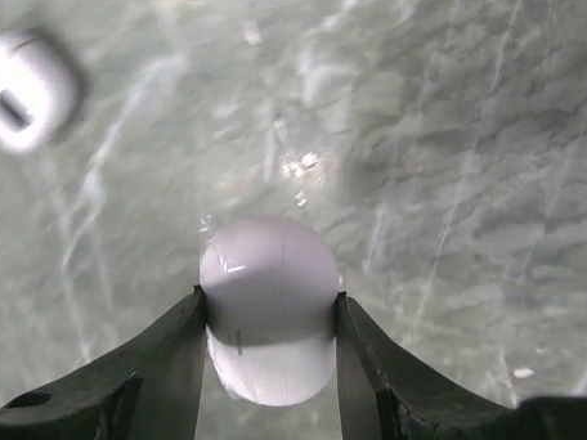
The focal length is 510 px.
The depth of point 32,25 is 236 mm.
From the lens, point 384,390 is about 78 mm away.
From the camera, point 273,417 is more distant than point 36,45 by 82 mm.
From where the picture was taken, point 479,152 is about 199 mm away.
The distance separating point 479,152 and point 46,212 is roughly 234 mm.
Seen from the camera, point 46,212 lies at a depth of 289 mm.
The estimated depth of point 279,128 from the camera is 220 mm.
